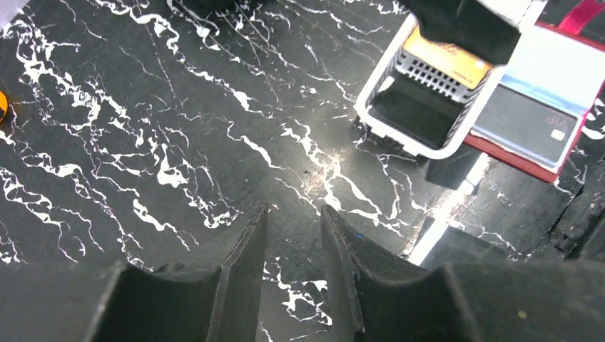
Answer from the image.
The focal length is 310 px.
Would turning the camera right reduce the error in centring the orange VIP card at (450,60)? Yes
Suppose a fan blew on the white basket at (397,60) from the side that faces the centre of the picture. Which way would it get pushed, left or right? Right
